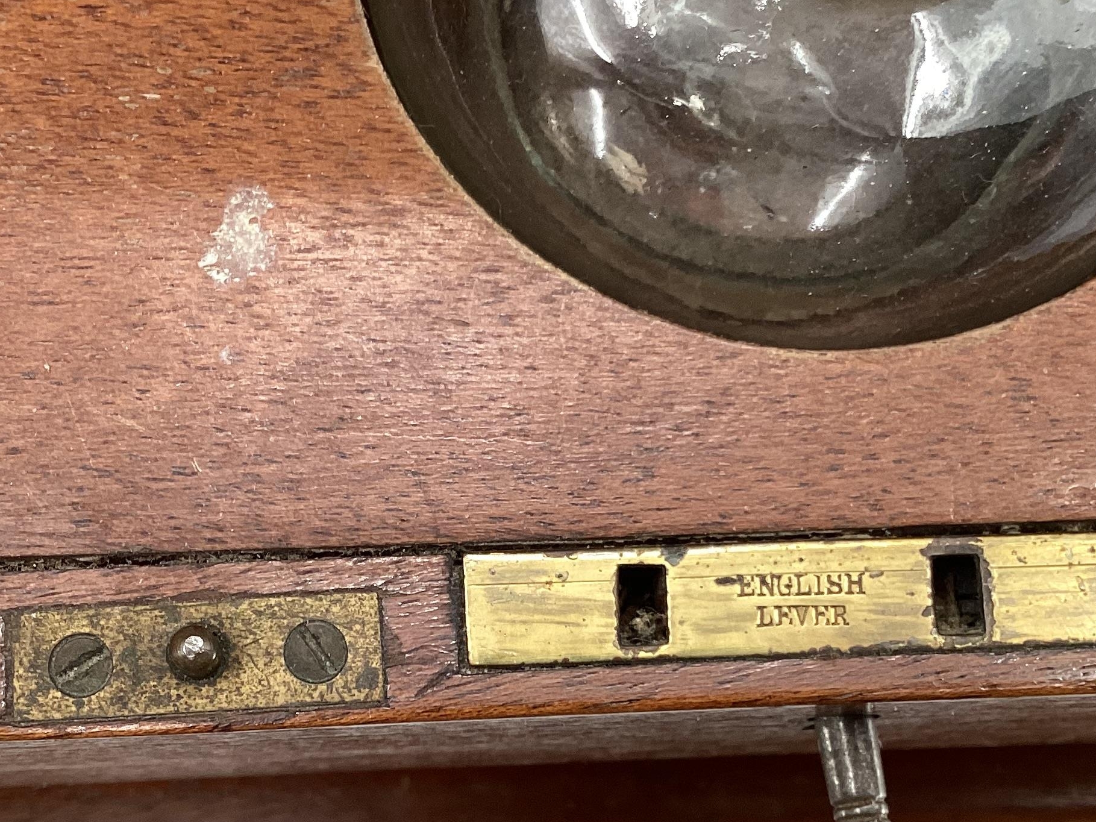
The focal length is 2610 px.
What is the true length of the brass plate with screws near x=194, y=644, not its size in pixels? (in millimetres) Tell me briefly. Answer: Best guess, 30mm.
